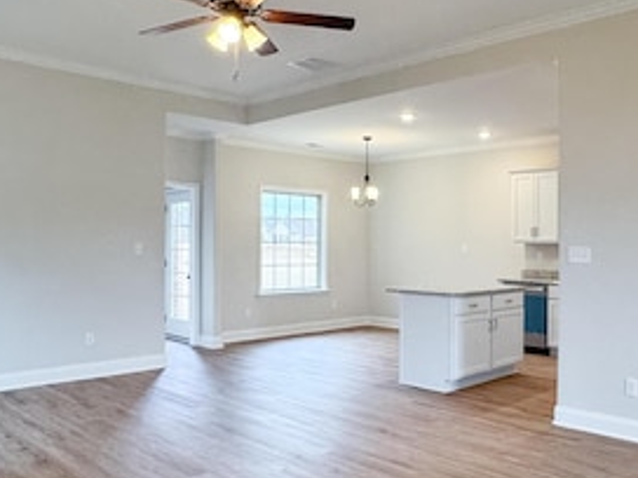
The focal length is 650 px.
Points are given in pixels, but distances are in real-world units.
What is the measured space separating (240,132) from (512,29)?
4178 mm

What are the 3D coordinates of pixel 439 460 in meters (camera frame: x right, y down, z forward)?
(0.74, 1.33, 3.91)

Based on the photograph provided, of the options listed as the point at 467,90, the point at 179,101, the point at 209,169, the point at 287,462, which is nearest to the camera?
the point at 287,462

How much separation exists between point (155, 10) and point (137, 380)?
3.40 meters

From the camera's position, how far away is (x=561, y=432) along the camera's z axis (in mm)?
4408

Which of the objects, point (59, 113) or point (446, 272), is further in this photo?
point (446, 272)

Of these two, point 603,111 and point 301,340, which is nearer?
point 603,111

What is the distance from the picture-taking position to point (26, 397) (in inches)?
226

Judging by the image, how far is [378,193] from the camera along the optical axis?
10208mm

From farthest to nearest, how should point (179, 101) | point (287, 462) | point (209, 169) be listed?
point (209, 169) > point (179, 101) > point (287, 462)

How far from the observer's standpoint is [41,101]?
6.12 m

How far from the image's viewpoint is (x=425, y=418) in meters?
4.85

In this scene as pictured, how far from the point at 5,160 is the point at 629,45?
516 cm

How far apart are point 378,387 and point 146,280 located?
8.60ft

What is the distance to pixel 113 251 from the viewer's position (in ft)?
21.6

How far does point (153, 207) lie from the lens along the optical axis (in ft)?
22.5

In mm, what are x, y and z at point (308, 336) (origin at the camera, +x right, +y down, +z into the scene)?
(-110, 1344, 9191)

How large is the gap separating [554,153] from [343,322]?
13.3ft

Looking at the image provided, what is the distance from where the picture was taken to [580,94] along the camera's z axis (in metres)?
4.42

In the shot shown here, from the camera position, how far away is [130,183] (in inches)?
264

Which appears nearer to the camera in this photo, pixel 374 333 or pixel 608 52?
pixel 608 52

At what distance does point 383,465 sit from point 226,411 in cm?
171

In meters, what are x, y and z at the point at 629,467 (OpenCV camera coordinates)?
(1.83, 1.33, 3.70)
